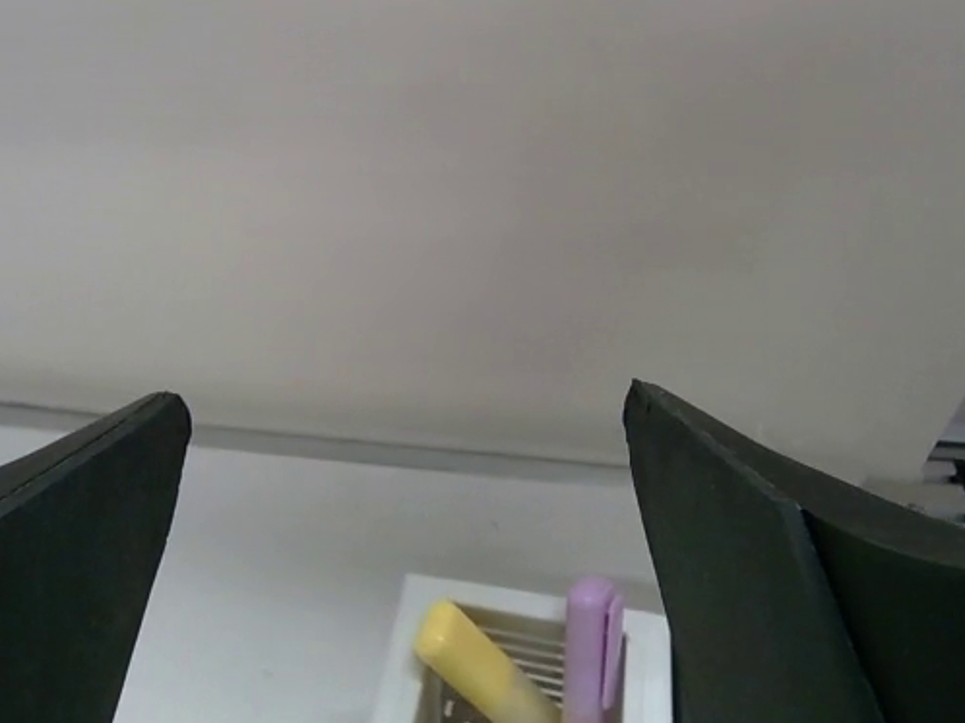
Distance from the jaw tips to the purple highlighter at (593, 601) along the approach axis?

Approx. 15 mm.

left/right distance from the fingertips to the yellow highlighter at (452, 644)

I'd say 13 mm to the right.

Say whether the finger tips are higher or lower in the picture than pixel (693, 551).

In the picture, the finger tips appear higher than pixel (693, 551).

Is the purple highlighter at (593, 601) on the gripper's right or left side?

Pretty sure it's right.

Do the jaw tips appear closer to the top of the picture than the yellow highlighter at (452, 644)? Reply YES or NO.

YES.

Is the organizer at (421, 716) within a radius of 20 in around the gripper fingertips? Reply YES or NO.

YES

